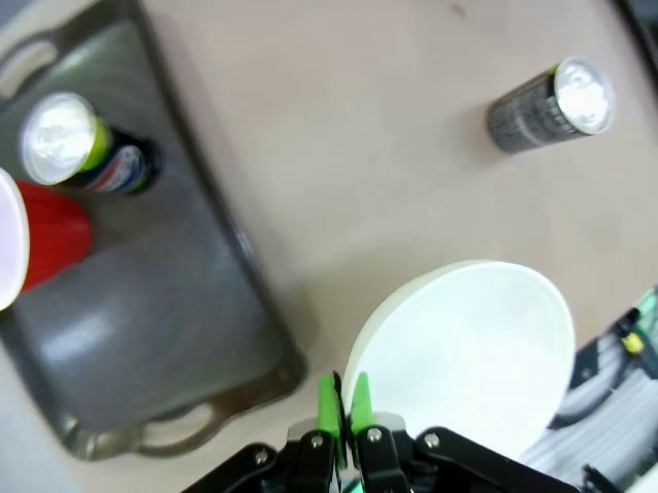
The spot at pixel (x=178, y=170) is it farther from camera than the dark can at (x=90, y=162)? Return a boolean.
true

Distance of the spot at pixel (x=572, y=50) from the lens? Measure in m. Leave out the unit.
0.320

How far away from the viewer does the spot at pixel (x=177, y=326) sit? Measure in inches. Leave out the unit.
10.8

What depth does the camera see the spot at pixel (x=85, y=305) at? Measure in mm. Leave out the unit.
261

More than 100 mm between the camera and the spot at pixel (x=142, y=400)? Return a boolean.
true

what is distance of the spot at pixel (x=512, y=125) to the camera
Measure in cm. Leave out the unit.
26.5

